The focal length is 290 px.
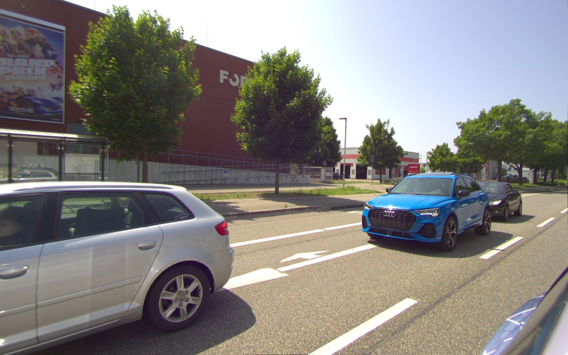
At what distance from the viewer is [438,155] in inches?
2147

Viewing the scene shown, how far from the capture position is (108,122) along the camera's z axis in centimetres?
1049

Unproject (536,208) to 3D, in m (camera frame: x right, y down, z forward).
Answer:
(12.47, 1.61, 14.28)

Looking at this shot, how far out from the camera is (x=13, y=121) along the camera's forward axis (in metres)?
18.5

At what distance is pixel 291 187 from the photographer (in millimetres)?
24324

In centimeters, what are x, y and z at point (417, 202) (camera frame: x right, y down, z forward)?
(280, 56, 598)

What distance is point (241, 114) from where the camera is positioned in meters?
17.2

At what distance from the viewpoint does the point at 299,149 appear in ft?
54.7

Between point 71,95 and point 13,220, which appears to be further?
point 71,95

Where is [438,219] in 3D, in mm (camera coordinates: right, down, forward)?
(3084, 843, 5723)

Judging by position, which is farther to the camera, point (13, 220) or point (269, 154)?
point (269, 154)

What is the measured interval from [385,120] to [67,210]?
40.2 metres

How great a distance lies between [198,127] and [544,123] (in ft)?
133

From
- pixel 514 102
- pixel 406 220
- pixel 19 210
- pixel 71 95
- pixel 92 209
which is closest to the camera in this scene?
pixel 19 210

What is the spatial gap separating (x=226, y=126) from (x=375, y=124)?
22.5 metres

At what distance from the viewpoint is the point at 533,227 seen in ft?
28.4

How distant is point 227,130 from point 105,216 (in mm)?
26002

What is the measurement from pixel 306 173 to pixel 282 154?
19.0 m

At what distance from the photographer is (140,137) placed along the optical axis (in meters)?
11.4

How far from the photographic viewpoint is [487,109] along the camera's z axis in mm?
39415

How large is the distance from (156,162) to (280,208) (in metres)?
14.6

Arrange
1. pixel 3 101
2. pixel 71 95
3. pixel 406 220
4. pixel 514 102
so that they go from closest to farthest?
1. pixel 406 220
2. pixel 71 95
3. pixel 3 101
4. pixel 514 102

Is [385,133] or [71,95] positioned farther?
[385,133]
